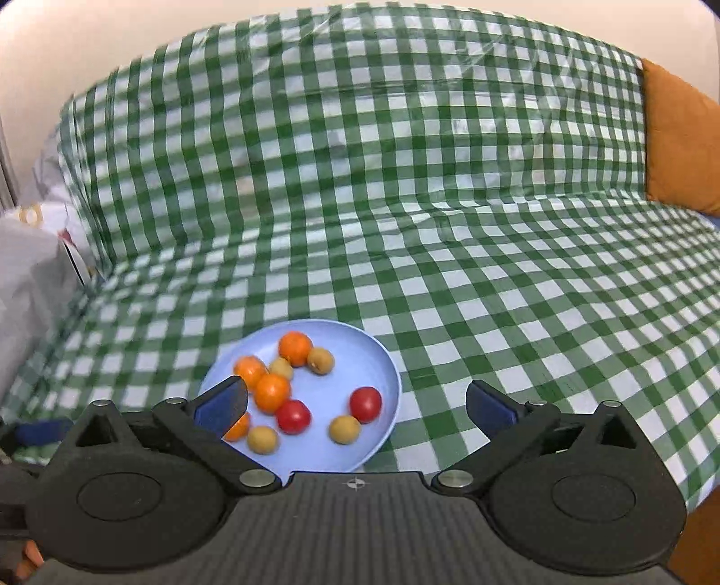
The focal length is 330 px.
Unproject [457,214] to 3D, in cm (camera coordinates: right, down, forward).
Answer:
(17.3, -15.0, 55.1)

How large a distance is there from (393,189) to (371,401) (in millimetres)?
455

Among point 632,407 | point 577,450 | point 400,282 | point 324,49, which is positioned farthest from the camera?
point 324,49

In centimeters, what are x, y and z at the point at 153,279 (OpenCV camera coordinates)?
(-36.1, -3.8, 51.8)

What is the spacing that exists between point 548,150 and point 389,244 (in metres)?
0.44

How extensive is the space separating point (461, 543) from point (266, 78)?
2.124 ft

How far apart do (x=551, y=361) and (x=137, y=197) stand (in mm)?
728

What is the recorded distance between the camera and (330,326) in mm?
366

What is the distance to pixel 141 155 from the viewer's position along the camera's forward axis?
0.50 metres

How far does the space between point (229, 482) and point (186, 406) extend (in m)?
0.05

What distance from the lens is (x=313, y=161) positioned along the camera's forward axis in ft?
1.89

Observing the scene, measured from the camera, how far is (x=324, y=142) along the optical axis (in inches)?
22.16

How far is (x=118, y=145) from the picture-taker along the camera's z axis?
1.588 feet

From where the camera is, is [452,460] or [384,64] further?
[384,64]

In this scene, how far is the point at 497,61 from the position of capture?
512 mm

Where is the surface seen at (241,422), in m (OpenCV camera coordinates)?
(-0.103, 0.108, 0.273)

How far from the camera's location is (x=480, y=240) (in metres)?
0.51

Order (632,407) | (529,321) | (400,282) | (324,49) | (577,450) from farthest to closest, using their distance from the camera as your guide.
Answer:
(324,49) → (400,282) → (529,321) → (632,407) → (577,450)

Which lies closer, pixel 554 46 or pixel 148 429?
pixel 148 429

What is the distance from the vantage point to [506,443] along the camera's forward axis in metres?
0.07

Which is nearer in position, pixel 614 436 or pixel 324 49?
pixel 614 436

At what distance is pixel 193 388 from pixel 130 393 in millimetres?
91

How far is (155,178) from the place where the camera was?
53.0 centimetres
